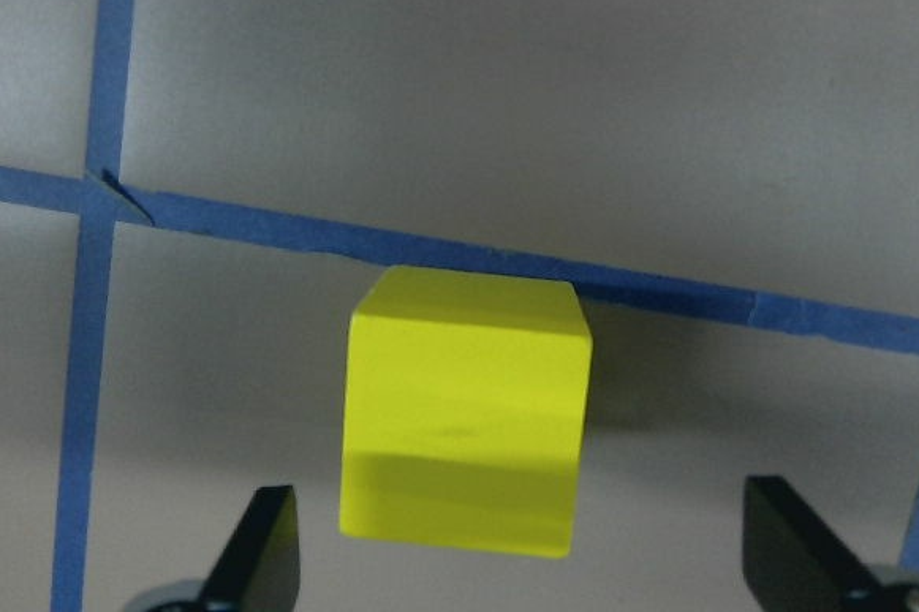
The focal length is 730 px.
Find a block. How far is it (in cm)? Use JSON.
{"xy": [467, 405], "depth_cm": 15.2}
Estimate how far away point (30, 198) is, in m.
0.20
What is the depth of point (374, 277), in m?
0.20
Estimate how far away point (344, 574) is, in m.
0.21
